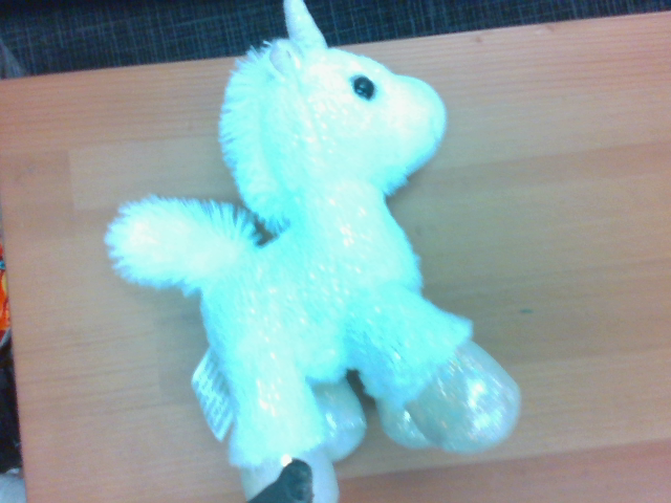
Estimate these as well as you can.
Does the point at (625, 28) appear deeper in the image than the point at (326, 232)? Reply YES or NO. YES
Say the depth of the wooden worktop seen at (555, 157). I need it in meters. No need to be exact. 0.33 metres
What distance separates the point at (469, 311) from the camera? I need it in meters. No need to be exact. 0.32 metres
